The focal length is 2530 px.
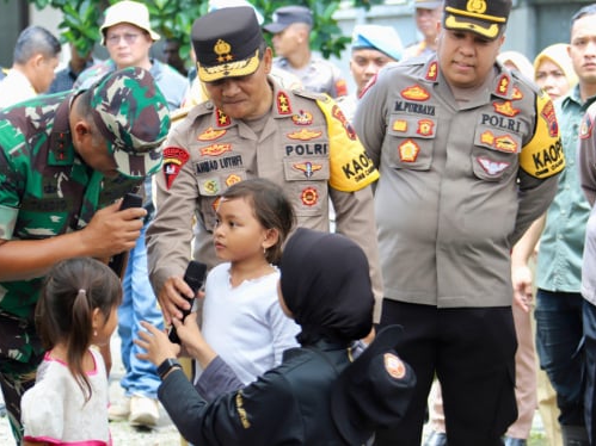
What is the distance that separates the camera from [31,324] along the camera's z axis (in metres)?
8.77

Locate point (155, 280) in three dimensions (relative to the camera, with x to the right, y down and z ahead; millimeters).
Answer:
(-488, 199, 8681)

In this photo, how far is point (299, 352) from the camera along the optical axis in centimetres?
720

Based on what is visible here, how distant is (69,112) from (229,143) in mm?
932

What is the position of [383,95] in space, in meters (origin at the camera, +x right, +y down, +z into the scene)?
(0.34, -0.51, 10.14)

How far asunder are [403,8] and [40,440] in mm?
26133

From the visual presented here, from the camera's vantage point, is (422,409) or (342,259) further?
(422,409)

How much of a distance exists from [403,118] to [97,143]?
238 cm

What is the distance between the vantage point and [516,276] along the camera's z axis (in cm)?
1129

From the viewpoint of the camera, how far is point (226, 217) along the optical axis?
8255 mm

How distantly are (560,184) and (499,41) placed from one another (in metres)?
2.73

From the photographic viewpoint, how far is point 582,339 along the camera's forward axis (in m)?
11.9

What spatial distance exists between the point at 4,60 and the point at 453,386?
72.8 feet

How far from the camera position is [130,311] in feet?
49.1

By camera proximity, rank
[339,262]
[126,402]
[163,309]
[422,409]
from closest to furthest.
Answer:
[339,262] < [163,309] < [422,409] < [126,402]

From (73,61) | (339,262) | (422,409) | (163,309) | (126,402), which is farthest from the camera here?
(73,61)

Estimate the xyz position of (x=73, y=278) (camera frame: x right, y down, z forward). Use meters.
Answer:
(-0.73, 0.18, 8.23)

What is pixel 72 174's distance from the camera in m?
8.22

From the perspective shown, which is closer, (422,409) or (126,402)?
(422,409)

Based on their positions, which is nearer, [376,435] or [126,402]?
[376,435]

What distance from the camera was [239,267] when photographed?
837 centimetres

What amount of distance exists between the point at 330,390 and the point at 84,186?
1.58 m

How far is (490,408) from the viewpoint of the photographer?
33.2 feet
